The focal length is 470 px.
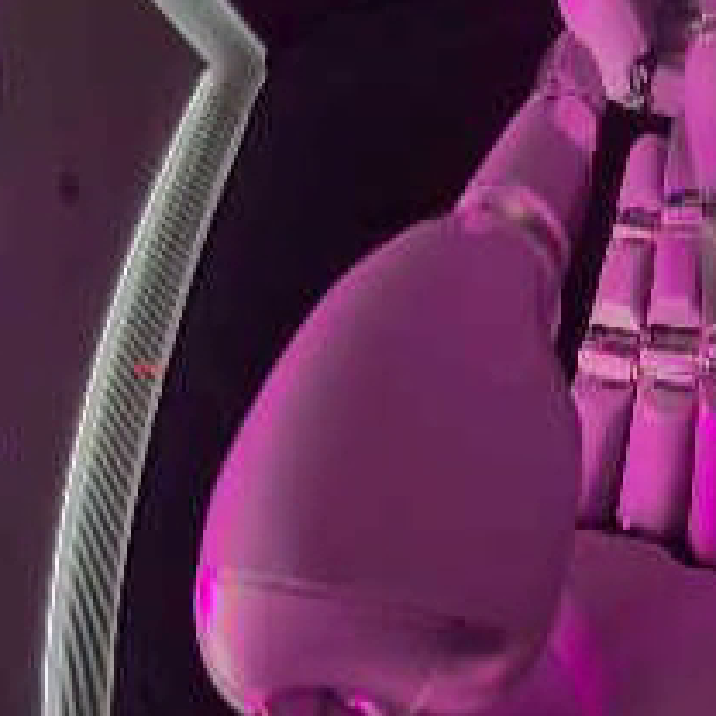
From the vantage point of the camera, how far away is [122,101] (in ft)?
4.346

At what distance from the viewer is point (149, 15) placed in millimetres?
1315

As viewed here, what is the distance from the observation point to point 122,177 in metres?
1.378

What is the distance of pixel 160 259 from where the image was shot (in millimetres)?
1513

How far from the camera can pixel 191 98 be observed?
1.492 metres

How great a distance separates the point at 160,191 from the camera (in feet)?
4.835

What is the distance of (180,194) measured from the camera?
5.017ft

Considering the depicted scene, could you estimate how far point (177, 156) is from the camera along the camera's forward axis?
58.91 inches
